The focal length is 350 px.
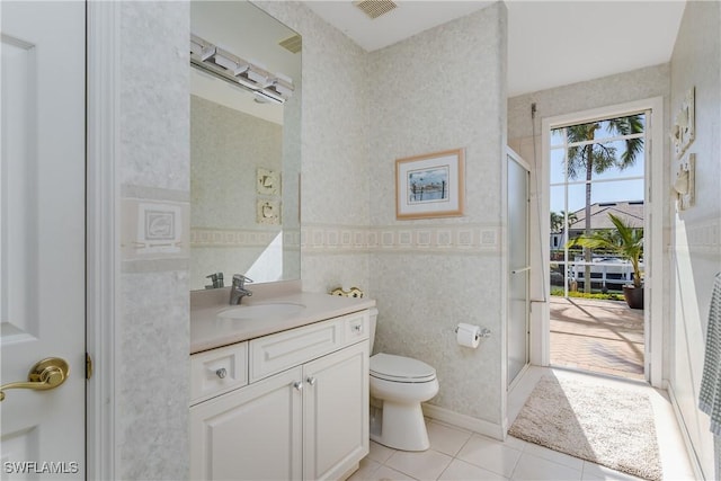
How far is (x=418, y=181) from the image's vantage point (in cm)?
242

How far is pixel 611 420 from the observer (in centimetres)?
231

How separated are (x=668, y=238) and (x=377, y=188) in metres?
2.36

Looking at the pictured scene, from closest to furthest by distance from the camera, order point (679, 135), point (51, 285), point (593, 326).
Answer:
1. point (51, 285)
2. point (679, 135)
3. point (593, 326)

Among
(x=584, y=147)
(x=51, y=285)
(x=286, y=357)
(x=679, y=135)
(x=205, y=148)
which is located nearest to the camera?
(x=51, y=285)

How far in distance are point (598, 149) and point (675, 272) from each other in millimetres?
1738

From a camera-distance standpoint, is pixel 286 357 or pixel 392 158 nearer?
pixel 286 357

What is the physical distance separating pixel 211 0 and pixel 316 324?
5.29 ft

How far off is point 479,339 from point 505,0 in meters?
2.07

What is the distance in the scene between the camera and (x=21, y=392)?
72 centimetres

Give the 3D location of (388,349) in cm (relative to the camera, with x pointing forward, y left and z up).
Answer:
(256, -20, -80)

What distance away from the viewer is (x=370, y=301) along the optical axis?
1801 mm

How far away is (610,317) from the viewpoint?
4.67 metres

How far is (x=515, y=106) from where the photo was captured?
3.51m

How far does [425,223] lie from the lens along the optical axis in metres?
2.41

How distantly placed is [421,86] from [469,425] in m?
2.25

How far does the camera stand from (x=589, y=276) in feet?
15.0

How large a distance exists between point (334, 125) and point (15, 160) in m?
1.83

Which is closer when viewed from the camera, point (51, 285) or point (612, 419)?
point (51, 285)

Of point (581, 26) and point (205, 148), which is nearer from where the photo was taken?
point (205, 148)

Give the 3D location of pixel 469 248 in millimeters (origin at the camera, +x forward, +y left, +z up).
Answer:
(2230, -690, -50)

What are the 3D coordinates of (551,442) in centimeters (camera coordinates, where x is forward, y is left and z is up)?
(205, -112, -118)

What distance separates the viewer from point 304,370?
143 centimetres
